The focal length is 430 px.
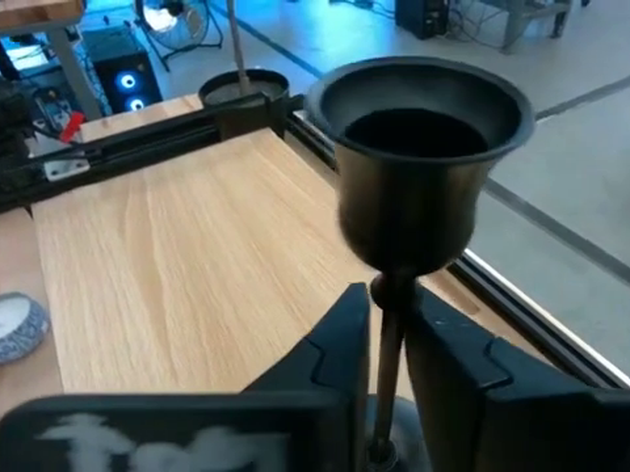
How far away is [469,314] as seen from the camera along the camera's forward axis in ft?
1.324

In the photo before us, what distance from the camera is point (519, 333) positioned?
0.382 metres

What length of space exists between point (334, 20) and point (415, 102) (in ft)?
12.491

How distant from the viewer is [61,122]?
2.106 ft

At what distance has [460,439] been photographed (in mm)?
69

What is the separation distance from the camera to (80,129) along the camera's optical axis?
706mm

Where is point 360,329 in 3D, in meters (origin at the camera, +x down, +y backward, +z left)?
(0.017, -0.078, -0.008)

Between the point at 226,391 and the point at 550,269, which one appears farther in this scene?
the point at 550,269

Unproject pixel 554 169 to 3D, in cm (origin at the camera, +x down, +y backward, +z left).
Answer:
(-30.9, -189.1, -111.8)

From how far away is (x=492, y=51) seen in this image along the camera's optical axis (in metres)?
2.829

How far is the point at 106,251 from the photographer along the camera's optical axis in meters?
0.292

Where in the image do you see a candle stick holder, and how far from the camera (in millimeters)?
(415, 171), 65 millimeters

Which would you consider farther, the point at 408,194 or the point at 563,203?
the point at 563,203

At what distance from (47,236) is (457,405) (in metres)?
0.316

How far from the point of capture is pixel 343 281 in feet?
0.847

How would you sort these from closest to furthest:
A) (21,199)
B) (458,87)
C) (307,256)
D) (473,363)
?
(473,363) → (458,87) → (307,256) → (21,199)

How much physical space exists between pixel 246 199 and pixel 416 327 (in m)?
0.249

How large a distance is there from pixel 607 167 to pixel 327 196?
208.4 centimetres
